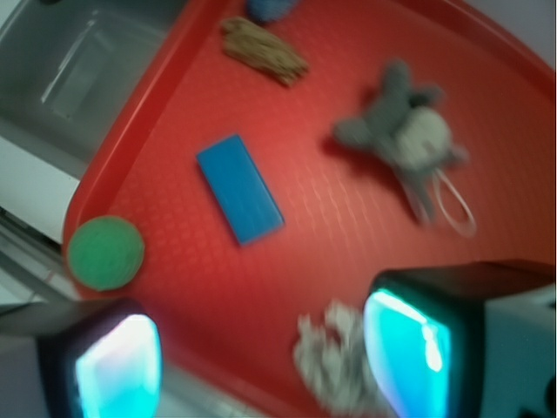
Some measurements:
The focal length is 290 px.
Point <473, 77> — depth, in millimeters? 191 millimeters
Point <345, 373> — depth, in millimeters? 157 millimeters
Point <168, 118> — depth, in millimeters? 188 millimeters
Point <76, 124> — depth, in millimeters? 194 millimeters
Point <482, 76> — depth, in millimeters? 191 millimeters
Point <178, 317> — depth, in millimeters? 170 millimeters
